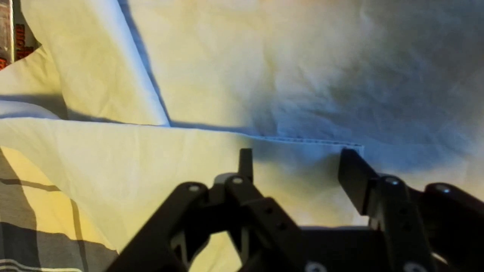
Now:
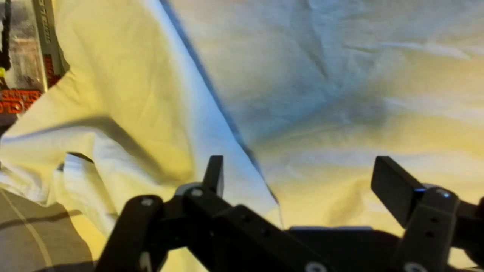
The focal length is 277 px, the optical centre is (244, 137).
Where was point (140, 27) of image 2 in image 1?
[97, 42]
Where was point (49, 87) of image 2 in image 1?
[16, 59]
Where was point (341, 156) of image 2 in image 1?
hidden
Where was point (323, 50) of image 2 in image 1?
[277, 132]
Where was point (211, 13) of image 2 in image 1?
[173, 52]
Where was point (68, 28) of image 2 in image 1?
[33, 12]
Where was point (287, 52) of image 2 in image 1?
[241, 121]
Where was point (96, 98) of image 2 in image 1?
[61, 84]
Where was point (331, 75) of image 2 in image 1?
[279, 161]
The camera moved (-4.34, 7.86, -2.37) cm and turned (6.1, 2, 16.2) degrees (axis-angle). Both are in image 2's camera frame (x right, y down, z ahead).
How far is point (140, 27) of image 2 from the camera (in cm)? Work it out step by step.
In image 1: (97, 42)
Lens distortion: small
Corrected for the turn = (97, 42) rotated by (-6.1, -2, -16.2) degrees = (71, 117)
Disparity in y = 117 − 27 = 90 px
Pixels from centre = 117 − 137 = -20 px
Depth = (focal length × move down − pixels from centre × move ahead) ÷ disparity = (277 × 7.86 − (-20) × (-2.37)) ÷ 90 = (2177.22 − 47.4) ÷ 90 = 2129.82 ÷ 90 = 23.7 cm
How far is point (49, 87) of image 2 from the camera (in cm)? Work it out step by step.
In image 1: (16, 59)
Lens distortion: small
Corrected for the turn = (16, 59) rotated by (-6.1, -2, -16.2) degrees = (-7, 156)
Disparity in y = 156 − 87 = 69 px
Pixels from centre = 156 − 137 = 19 px
Depth = (focal length × move down − pixels from centre × move ahead) ÷ disparity = (277 × 7.86 − 19 × (-2.37)) ÷ 69 = (2177.22 − (-45.03)) ÷ 69 = 2222.25 ÷ 69 = 32.2 cm
